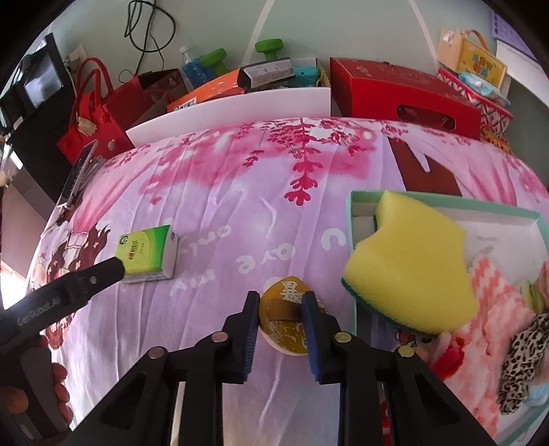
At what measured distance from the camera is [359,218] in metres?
0.168

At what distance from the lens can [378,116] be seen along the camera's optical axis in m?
0.305

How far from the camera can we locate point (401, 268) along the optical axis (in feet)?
0.274

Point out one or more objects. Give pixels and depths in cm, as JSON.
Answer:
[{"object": "tray", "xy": [446, 201], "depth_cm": 13.9}, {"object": "gold puff", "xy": [285, 325], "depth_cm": 11.7}, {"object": "pink sheet", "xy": [240, 192], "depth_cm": 20.5}]

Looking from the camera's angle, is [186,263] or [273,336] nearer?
[273,336]

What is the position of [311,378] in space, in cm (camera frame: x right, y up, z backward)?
(2.1, -8.8, -11.4)

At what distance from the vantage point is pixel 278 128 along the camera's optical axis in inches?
10.23

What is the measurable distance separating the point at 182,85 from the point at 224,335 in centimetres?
70.8

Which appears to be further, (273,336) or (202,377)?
(273,336)

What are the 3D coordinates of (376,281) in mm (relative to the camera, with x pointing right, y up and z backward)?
(44, -18, -87)

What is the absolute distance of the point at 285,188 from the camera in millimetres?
200

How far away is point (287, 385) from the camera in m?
0.114

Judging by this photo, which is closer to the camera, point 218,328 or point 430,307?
point 430,307

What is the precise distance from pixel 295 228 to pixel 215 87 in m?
0.293

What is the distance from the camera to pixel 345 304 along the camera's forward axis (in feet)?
0.452

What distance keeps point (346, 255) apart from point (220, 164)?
0.178 m

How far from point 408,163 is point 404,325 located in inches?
7.65

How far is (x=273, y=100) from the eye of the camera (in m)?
0.275
